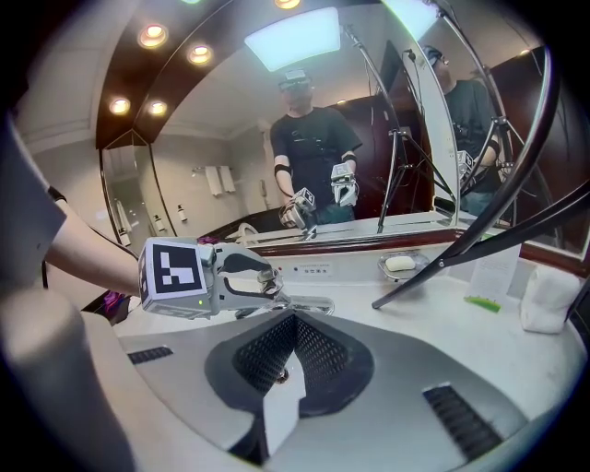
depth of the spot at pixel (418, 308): 217 mm.
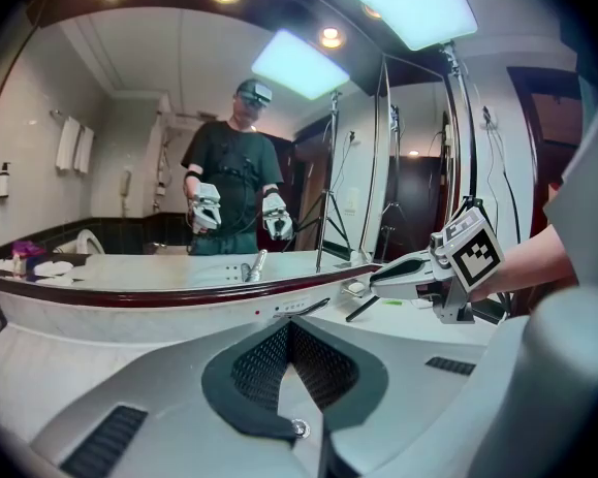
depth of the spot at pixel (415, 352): 312 mm.
